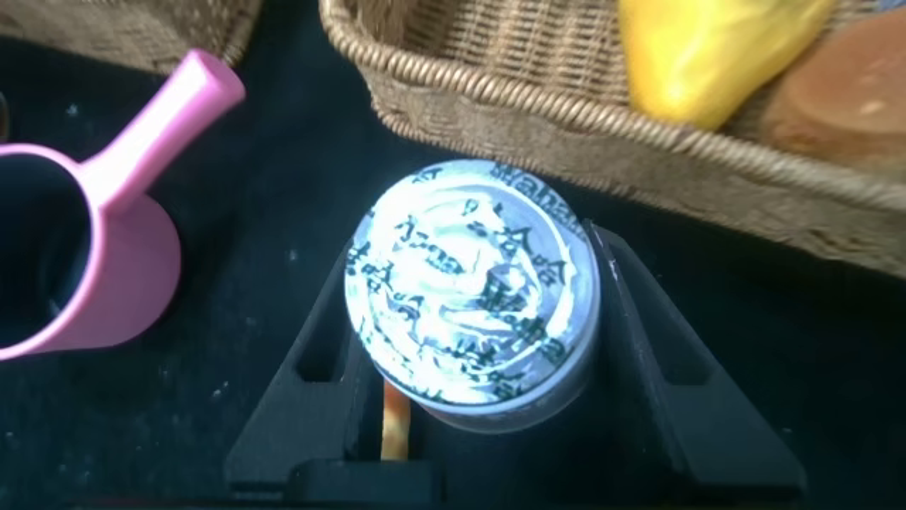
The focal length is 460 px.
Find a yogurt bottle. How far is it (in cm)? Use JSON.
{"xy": [473, 282], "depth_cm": 8.3}
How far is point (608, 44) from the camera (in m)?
0.217
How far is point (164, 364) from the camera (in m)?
0.224
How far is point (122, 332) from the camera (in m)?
0.211
